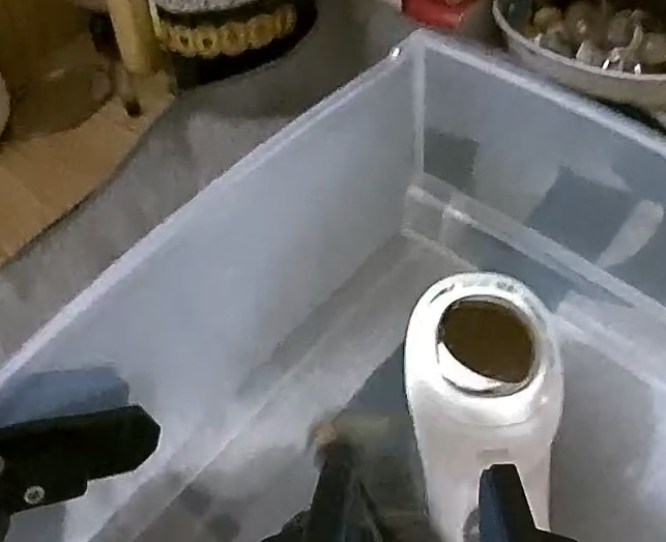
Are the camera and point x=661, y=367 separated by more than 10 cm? yes
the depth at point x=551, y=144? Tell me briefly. About 17.8 cm from the camera.
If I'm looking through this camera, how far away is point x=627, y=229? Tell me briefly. It's 17.7 cm away.
